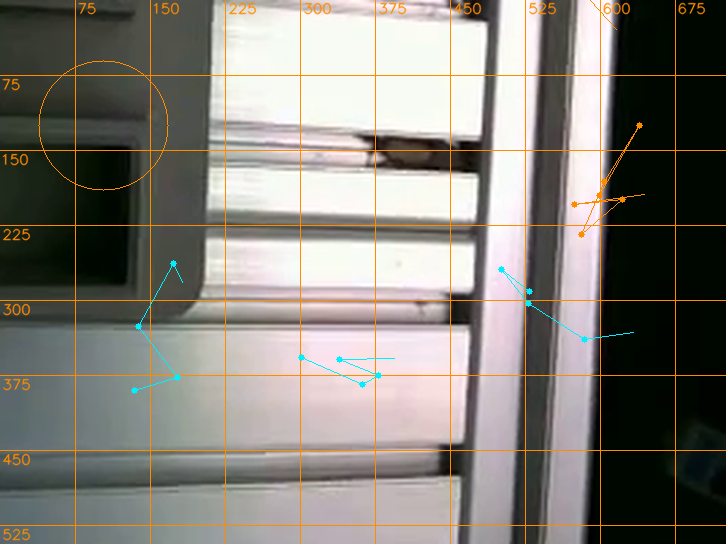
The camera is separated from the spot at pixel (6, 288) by 184 mm.
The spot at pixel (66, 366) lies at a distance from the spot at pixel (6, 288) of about 35 mm.
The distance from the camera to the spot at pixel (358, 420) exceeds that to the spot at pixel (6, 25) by 33 mm.
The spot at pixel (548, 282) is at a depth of 227 mm.
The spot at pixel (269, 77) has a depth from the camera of 214 mm.
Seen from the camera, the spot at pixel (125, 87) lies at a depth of 205 mm.
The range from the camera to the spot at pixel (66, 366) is 215 mm.
